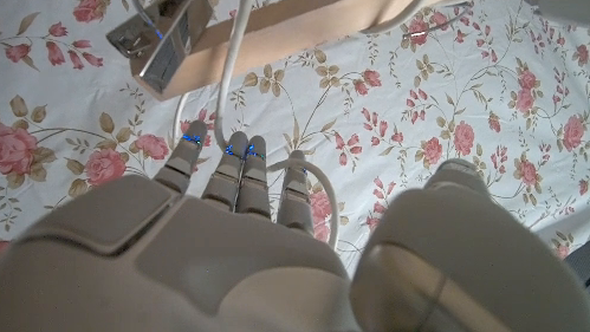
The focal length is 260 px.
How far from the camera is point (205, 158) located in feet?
1.231

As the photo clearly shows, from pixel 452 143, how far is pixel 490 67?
0.649ft

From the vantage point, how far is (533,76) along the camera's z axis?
2.315 feet

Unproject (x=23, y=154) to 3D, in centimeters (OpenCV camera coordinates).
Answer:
(-33.3, -1.3, 28.0)

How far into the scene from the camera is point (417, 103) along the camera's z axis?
21.47 inches

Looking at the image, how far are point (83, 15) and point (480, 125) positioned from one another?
75.4 centimetres

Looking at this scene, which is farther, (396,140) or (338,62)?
(396,140)

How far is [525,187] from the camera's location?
689 millimetres

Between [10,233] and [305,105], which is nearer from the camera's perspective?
[10,233]

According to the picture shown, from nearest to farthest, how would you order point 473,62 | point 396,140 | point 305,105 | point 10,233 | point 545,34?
point 10,233, point 305,105, point 396,140, point 473,62, point 545,34

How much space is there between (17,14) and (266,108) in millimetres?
332

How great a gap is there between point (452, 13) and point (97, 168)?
2.322ft

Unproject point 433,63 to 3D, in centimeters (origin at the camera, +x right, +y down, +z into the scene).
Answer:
(27.3, -19.3, 56.1)

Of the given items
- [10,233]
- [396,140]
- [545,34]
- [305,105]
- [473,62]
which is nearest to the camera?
[10,233]

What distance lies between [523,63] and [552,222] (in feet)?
1.196

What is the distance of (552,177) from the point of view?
73.8 centimetres

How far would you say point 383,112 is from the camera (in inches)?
20.10

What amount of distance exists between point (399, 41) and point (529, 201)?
1.592ft

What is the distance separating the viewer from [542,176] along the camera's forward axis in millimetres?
719

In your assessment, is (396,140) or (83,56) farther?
(396,140)

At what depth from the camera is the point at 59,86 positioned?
0.961 ft

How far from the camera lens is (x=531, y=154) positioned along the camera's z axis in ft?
2.304

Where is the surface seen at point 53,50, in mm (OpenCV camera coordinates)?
(-304, -135, 288)
